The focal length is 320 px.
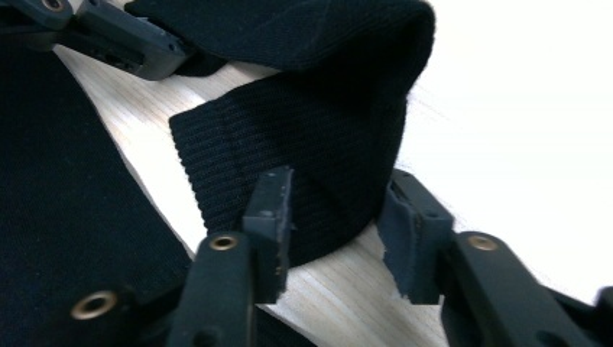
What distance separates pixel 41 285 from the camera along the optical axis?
0.378 feet

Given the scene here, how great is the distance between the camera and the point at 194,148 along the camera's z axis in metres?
0.105

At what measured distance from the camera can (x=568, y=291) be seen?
9.8cm

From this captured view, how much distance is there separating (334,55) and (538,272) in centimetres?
9.5

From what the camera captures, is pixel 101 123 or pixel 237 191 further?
pixel 101 123

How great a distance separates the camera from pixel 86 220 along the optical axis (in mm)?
122

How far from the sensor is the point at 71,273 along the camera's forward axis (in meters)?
0.115

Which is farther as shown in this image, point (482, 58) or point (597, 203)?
point (482, 58)

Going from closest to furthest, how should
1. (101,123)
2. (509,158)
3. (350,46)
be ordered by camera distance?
(350,46) → (509,158) → (101,123)

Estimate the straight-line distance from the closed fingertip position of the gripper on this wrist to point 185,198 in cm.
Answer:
5.7

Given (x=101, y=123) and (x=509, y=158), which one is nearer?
(x=509, y=158)

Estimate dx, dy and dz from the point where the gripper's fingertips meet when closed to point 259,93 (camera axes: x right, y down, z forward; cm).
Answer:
(-2.5, -3.5, 0.0)

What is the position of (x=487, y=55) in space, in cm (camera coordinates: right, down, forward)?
(7.4, -4.8, 12.7)

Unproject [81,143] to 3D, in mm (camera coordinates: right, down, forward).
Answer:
(-97, -13, 135)

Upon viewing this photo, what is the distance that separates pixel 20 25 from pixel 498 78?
0.162 m

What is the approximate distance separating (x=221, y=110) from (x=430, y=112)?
0.079 metres

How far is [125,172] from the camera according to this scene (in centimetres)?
12.9

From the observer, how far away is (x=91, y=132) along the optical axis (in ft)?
0.447

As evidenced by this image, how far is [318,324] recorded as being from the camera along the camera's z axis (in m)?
0.104

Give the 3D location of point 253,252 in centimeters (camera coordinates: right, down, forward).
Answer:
(-1.1, 1.7, 6.9)

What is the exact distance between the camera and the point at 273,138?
0.104 m

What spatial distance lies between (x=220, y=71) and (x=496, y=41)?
0.118 m

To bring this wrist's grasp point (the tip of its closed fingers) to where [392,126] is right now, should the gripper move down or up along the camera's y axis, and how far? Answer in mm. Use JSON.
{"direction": "up", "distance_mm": 21}

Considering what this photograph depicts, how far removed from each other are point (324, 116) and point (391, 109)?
0.021 metres

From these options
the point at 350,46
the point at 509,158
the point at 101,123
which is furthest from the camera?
the point at 101,123

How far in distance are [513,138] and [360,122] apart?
6.1 cm

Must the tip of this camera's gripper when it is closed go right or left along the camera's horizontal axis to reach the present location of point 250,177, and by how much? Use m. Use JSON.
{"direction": "left", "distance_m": 0.026}
